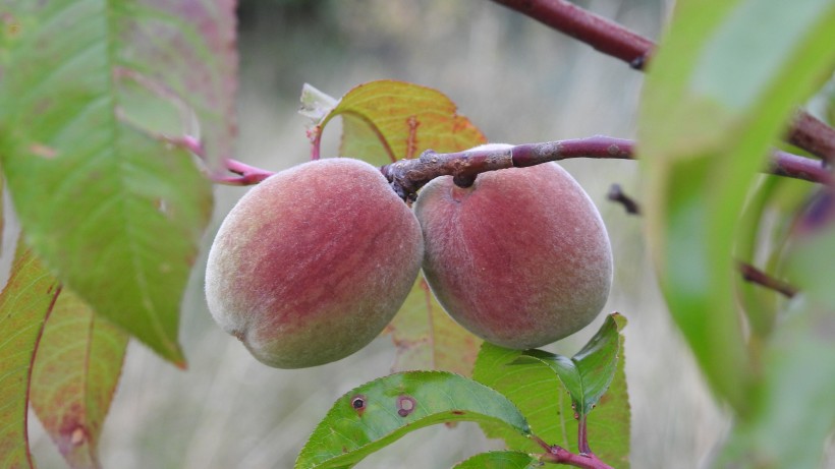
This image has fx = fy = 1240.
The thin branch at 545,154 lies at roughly 11.0 inches from the camera.
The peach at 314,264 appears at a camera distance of 12.0 inches.
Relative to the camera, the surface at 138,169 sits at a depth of 8.9 inches.
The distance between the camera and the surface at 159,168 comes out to 8.9 inches.
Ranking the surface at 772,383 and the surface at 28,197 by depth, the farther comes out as the surface at 28,197.
